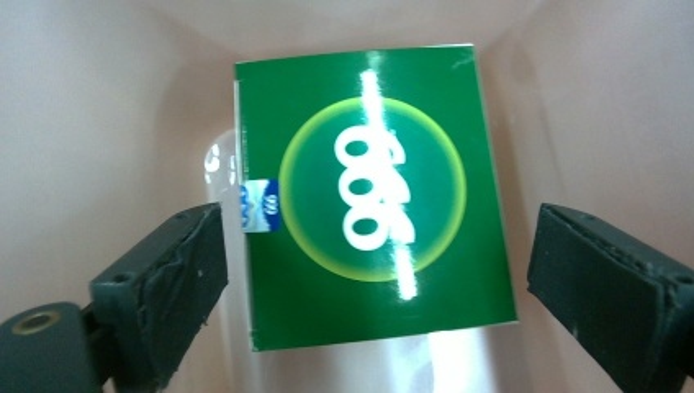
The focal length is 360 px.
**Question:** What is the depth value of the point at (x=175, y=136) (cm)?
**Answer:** Approximately 18.4 cm

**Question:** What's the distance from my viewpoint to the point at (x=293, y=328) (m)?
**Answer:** Approximately 0.136 m

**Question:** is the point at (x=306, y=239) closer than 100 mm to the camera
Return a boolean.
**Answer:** False

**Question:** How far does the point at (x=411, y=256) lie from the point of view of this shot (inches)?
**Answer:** Approximately 5.6 in

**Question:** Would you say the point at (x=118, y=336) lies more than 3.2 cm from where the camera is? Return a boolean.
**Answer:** True

